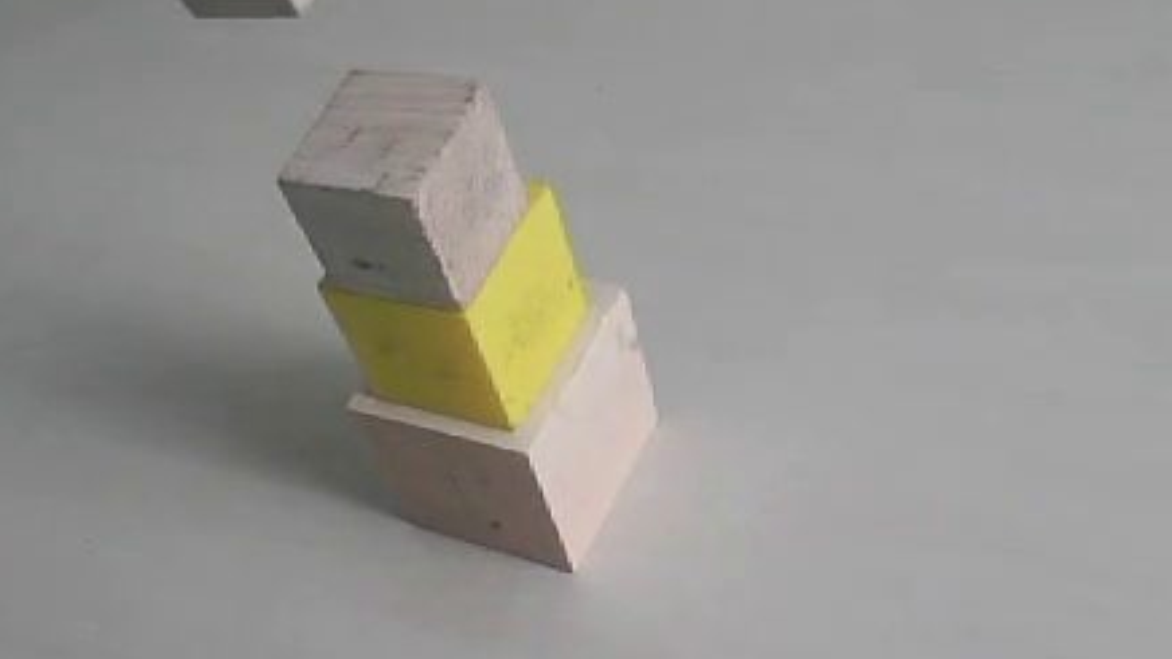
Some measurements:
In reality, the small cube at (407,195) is 0.076 metres wide.
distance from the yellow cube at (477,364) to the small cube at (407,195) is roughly 0.074 metres
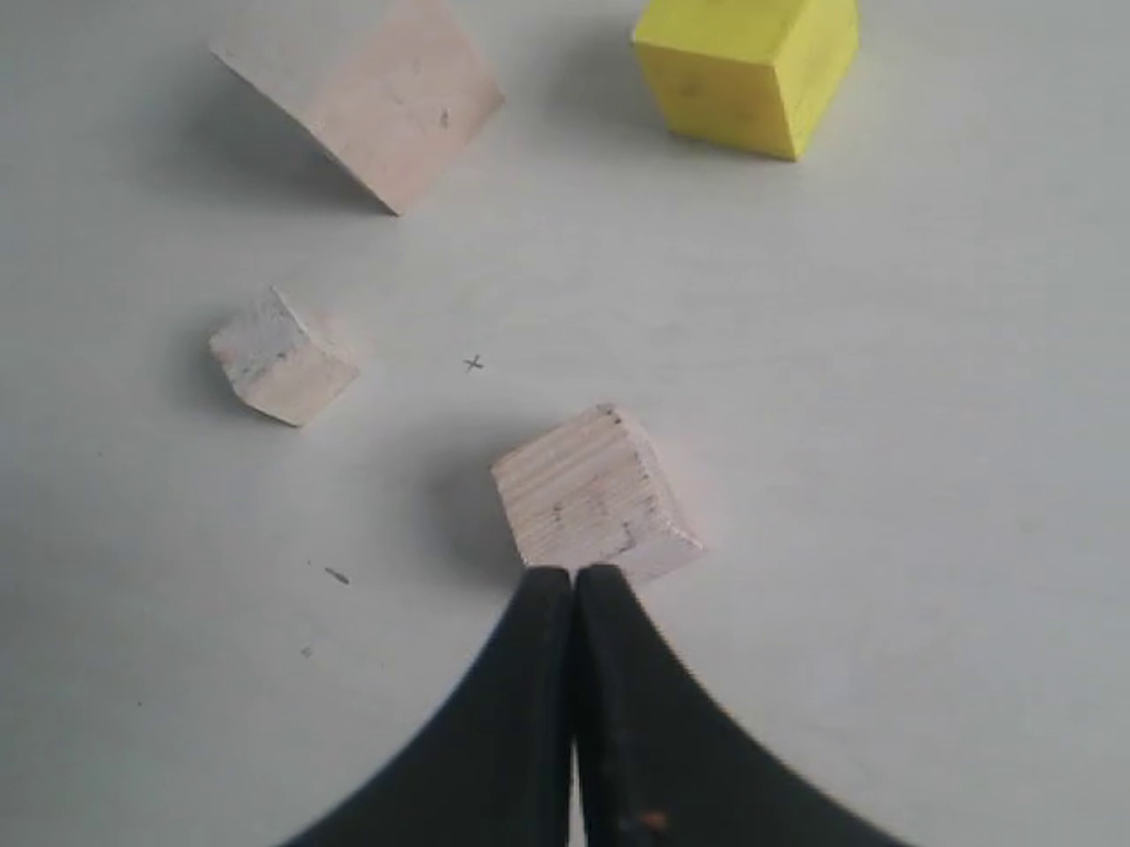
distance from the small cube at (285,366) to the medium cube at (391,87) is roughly 0.130 metres
